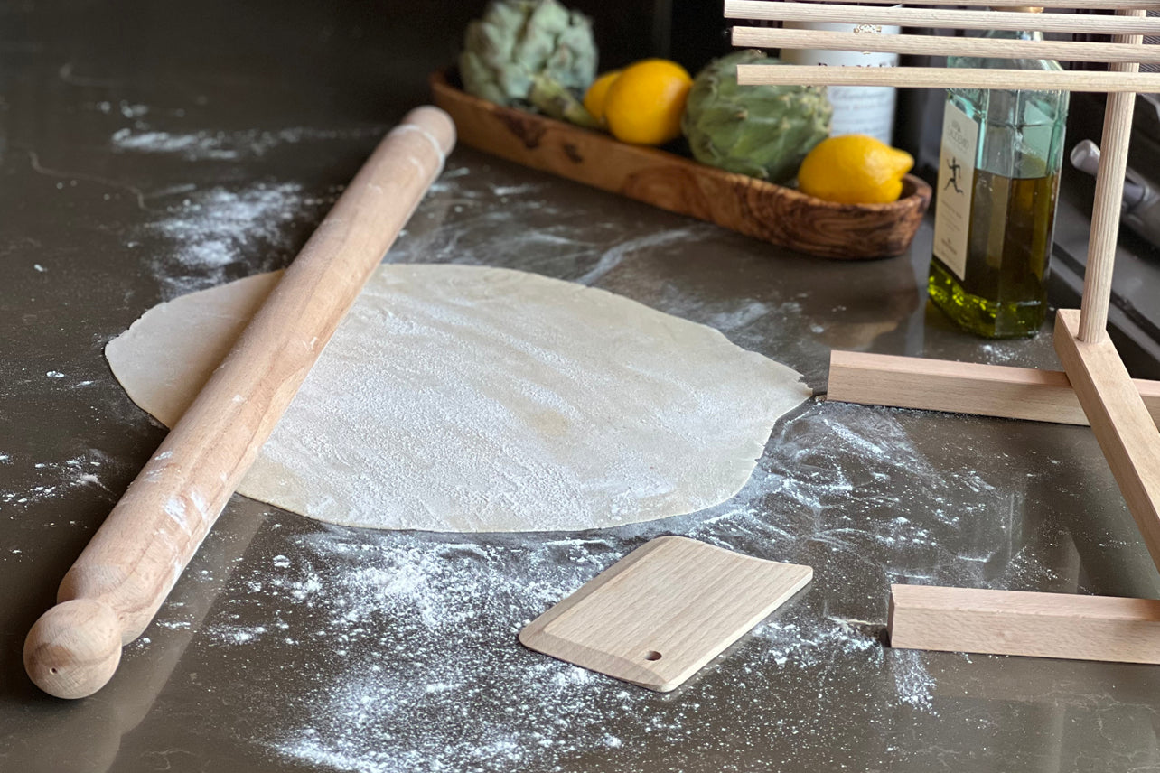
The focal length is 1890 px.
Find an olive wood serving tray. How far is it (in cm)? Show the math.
Position in the image: (688, 182)
Edges: (434, 98), (907, 241)
Apparent size = sqrt((907 - 434)^2 + (241 - 98)^2) = 494 px
True size: about 37.2 cm
Depth = focal length * true size / apparent size = 1890 * 37.2 / 494 = 142.3 cm
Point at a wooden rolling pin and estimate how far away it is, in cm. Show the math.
Position in the image: (229, 422)
Edges: (48, 691), (442, 111)
Apparent size = sqrt((442 - 48)^2 + (691 - 111)^2) = 701 px
True size: about 38.0 cm
Depth = focal length * true size / apparent size = 1890 * 38.0 / 701 = 102.5 cm
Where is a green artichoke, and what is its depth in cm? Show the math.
Position in the image: (753, 121)
Edges: (686, 105), (827, 135)
Apparent size = sqrt((827 - 686)^2 + (135 - 105)^2) = 144 px
True size: about 10.5 cm
Depth = focal length * true size / apparent size = 1890 * 10.5 / 144 = 137.8 cm
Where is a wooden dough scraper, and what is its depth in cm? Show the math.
Position in the image: (664, 610)
Edges: (527, 646), (812, 569)
Apparent size = sqrt((812 - 527)^2 + (646 - 569)^2) = 295 px
True size: about 15.0 cm
Depth = focal length * true size / apparent size = 1890 * 15.0 / 295 = 96.1 cm
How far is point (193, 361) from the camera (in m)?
1.177
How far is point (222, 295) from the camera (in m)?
1.267
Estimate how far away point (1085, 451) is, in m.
1.108
